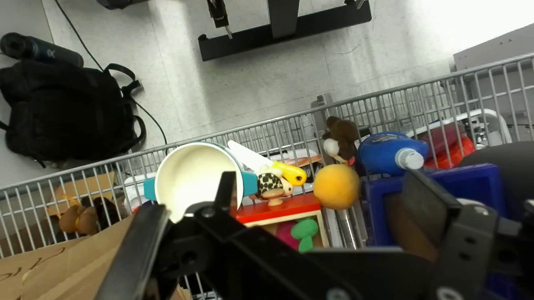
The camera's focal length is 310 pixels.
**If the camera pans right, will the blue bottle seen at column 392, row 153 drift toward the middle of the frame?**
yes

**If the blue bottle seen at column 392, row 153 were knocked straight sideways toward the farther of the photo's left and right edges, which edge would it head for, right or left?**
left

